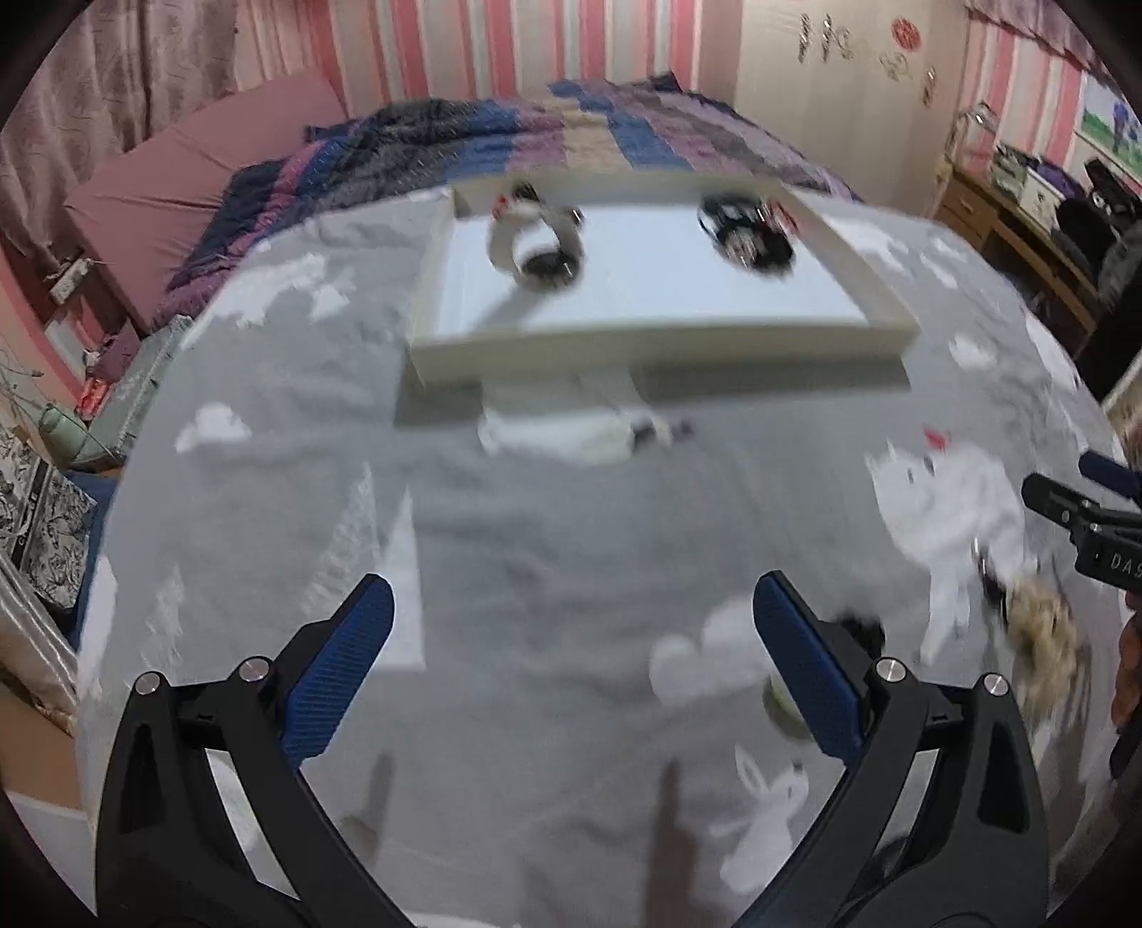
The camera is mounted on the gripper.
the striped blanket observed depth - 1.170 m
